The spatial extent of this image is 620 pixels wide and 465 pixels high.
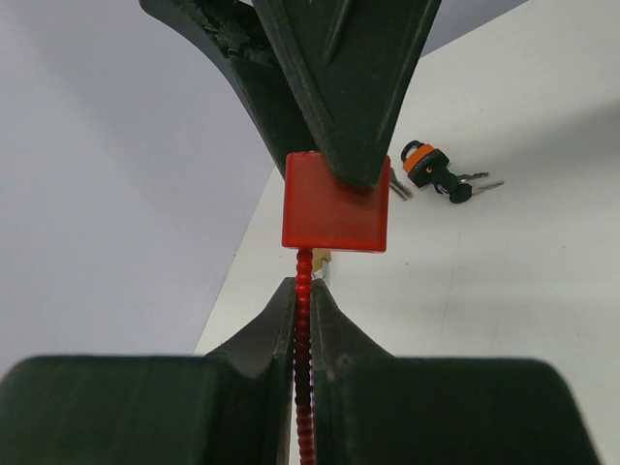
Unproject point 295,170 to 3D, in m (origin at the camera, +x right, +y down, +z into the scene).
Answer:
(-0.005, -0.020, 0.112)

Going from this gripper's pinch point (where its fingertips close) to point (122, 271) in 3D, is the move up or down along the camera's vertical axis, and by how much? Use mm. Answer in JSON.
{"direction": "down", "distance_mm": 36}

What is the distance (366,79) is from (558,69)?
39.0cm

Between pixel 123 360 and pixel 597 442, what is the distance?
287 mm

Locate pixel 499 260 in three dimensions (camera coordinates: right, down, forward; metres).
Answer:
(0.163, 0.020, 0.327)

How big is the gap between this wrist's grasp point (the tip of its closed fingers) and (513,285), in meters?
0.23

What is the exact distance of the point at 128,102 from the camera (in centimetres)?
62.1

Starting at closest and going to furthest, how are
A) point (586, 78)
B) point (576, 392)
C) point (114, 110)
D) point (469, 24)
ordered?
point (576, 392) < point (586, 78) < point (469, 24) < point (114, 110)

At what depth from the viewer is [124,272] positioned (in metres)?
0.59

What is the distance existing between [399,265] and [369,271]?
0.137 ft

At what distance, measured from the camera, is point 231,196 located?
73.1cm

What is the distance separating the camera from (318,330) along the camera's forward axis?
92mm

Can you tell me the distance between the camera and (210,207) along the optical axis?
70.1 centimetres

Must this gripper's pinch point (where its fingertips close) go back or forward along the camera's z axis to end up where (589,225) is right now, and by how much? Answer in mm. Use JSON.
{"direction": "forward", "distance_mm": 137}

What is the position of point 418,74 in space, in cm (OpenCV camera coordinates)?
(16.2, -25.0, 57.4)

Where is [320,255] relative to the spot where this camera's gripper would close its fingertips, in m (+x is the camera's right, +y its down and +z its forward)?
(0.014, 0.005, 0.349)

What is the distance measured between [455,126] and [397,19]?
387 millimetres

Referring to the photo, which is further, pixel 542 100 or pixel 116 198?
pixel 116 198

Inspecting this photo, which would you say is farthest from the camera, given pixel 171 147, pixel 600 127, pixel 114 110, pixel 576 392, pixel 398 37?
pixel 171 147

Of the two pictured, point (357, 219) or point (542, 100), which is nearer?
point (357, 219)

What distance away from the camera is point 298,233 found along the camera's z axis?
0.11 m

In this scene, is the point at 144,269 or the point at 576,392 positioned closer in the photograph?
the point at 576,392

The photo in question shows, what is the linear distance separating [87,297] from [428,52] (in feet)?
2.19

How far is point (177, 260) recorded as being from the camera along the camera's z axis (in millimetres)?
651

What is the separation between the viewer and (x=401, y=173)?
1.583ft

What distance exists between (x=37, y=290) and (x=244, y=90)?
1.741 feet

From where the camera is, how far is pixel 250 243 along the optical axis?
27.70 inches
